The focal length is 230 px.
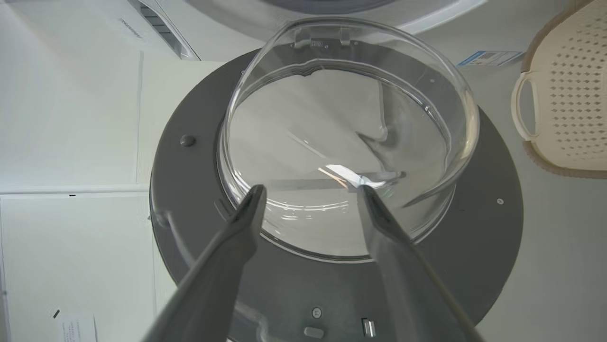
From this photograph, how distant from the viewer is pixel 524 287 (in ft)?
1.628

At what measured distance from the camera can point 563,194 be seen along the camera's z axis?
430mm

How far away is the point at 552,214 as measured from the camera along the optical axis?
45.1cm

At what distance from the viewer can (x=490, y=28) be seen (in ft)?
1.050

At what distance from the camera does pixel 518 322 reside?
494mm

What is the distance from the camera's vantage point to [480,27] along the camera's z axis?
321mm
